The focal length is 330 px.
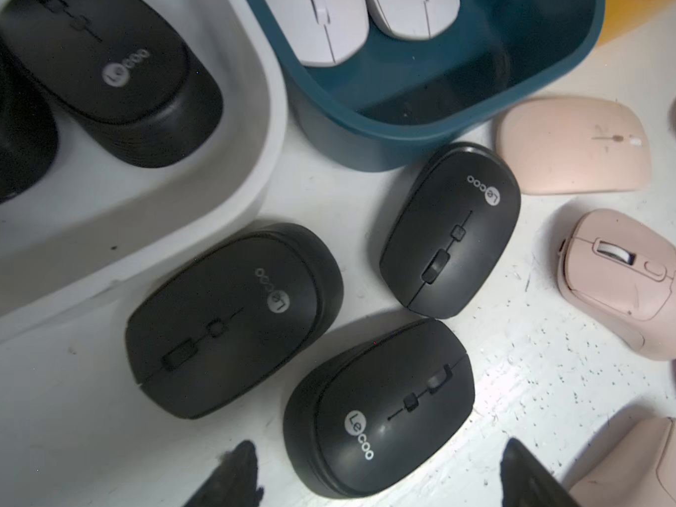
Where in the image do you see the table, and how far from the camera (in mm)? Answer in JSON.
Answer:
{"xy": [56, 462], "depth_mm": 158}

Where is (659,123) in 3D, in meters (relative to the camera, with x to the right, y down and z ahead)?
(0.240, -0.091, 0.225)

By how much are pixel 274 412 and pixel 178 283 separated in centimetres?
7.4

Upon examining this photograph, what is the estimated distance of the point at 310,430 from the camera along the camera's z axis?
0.142m

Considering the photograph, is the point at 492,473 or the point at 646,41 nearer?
the point at 492,473

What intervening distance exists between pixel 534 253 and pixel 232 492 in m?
0.197

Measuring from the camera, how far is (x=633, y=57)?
23.1 cm

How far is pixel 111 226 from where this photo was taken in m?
0.173

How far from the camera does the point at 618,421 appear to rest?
186 mm

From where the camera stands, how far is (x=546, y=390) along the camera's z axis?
18.5 cm

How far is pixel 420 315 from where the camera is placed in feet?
0.602

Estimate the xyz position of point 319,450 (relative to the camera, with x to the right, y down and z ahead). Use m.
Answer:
(-0.007, 0.078, 0.141)

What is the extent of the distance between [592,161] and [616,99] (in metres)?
0.084

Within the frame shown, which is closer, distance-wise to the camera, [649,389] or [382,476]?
[382,476]

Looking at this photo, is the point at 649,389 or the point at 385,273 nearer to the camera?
the point at 385,273

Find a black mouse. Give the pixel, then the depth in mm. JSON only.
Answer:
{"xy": [367, 413], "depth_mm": 145}

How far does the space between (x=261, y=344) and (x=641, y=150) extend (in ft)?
0.813

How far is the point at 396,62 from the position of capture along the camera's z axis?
0.661 ft

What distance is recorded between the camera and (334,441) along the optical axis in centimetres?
14.1
